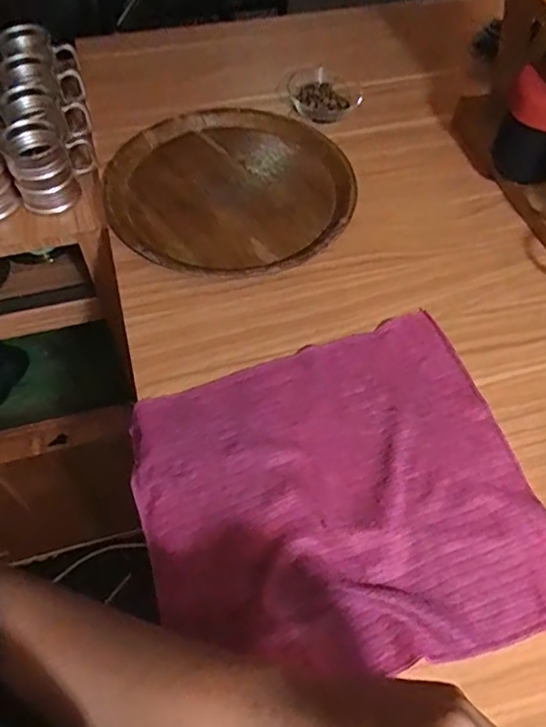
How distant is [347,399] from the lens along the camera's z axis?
1.774 ft

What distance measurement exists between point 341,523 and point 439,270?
30.8 cm

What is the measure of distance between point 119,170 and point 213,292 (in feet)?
0.748

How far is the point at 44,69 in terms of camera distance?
0.738m

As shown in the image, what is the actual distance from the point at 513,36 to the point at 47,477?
1.031 metres

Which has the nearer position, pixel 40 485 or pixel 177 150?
pixel 177 150

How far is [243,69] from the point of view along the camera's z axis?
2.568ft

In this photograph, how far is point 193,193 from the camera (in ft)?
2.249

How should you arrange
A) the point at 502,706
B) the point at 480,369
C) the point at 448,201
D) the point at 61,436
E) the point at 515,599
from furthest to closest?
1. the point at 61,436
2. the point at 448,201
3. the point at 480,369
4. the point at 515,599
5. the point at 502,706

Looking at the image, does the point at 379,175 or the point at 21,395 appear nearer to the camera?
the point at 379,175

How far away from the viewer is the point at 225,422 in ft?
1.730

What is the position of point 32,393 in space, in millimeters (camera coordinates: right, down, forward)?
(-467, 58, 1115)

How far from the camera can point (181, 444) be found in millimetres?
516

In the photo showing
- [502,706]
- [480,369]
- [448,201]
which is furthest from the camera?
[448,201]

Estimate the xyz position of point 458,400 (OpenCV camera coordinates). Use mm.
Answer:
(175, 35, 542)

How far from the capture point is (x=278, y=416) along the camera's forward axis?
53.1cm

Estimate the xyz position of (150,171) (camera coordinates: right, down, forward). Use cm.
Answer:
(-15.0, -23.4, 70.3)

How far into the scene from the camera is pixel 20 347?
1.060 m

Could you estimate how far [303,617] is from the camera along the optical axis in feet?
1.448

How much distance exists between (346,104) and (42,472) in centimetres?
83.5

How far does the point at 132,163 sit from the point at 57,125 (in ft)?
0.302

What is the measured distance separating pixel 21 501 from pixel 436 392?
0.913 metres
